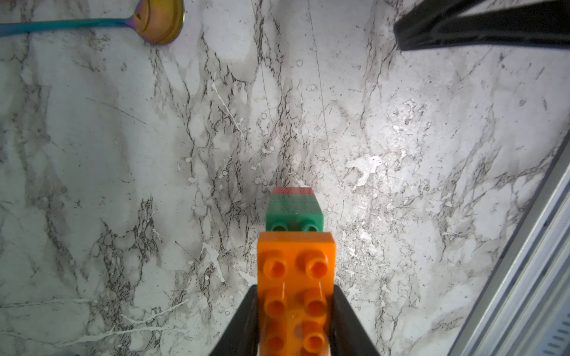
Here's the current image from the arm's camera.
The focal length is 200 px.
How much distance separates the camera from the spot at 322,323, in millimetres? 78 millimetres.
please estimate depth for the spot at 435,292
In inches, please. 9.1 inches.
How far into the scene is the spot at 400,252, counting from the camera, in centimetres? 21.6 centimetres.
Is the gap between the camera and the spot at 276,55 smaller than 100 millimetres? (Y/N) N.
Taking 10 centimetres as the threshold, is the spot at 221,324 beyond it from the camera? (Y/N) N.
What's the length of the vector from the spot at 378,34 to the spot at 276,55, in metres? 0.088 metres.
